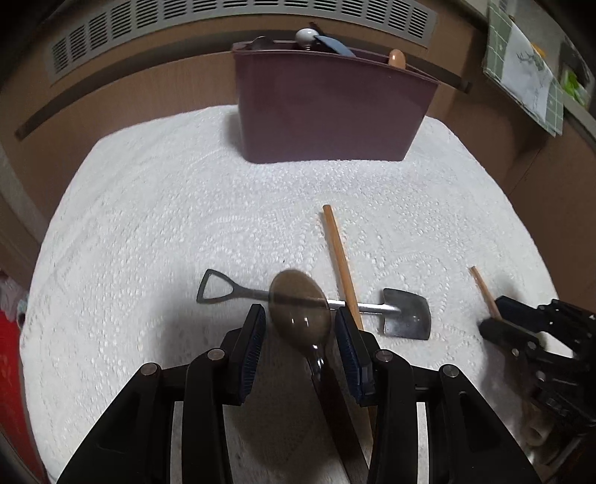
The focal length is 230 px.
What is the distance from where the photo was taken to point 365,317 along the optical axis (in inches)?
5.02

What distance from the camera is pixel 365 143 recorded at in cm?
19.5

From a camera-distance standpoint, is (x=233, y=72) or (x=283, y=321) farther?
(x=233, y=72)

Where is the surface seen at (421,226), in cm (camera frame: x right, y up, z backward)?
(10.2, 2.1, -17.2)

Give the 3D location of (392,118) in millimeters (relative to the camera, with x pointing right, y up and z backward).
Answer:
(85, 122, -171)

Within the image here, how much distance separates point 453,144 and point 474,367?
324 millimetres

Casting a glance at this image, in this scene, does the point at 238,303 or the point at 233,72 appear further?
the point at 233,72

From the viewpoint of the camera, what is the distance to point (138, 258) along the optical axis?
13.1cm

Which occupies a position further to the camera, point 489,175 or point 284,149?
point 489,175

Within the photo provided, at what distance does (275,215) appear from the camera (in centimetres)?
16.2

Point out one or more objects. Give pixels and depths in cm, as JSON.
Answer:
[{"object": "bin", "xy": [328, 111], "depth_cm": 15.9}, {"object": "shovel spoon", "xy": [403, 312], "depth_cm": 12.9}]

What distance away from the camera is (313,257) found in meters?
0.146

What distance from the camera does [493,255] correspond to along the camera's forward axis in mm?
165

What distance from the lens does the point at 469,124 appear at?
34.7 cm

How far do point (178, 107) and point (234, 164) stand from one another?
173 millimetres

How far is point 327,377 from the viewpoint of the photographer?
0.346ft

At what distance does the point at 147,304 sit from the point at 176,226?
6.0cm
